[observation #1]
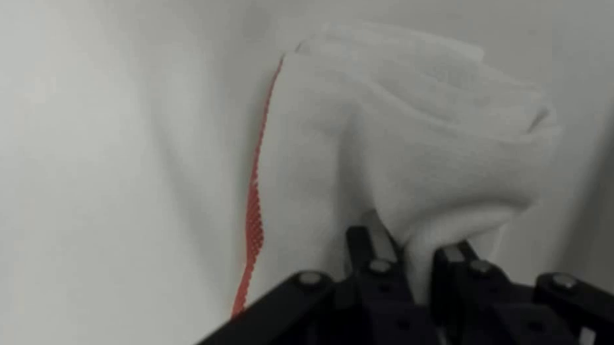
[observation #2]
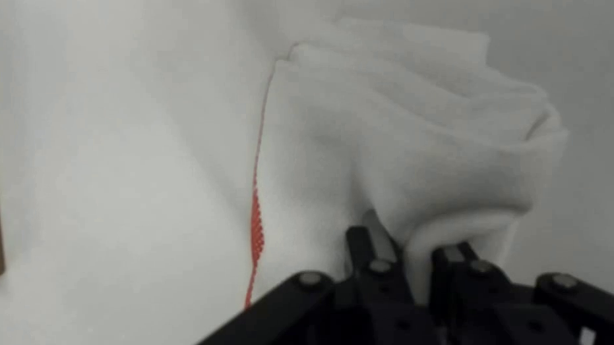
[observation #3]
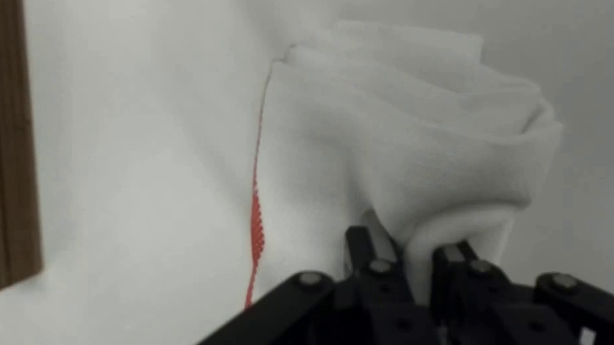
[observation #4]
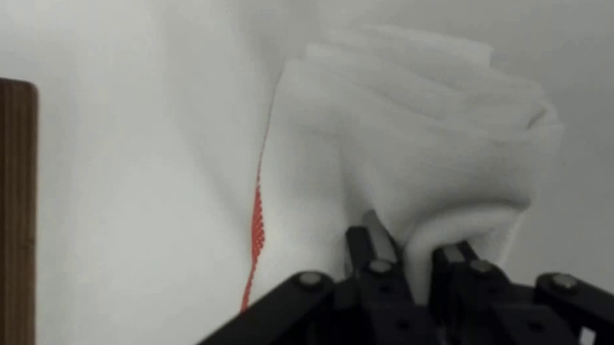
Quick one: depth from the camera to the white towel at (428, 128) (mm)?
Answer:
~149 mm.
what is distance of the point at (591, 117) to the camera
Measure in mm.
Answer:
~165 mm.
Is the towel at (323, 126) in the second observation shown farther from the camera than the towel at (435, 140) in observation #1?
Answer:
Yes.
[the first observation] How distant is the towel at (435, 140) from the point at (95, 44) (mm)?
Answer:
~146 mm.
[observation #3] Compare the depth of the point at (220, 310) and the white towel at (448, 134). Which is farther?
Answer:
The point at (220, 310).
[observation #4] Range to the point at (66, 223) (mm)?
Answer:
~233 mm.
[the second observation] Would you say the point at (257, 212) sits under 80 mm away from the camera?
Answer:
No.
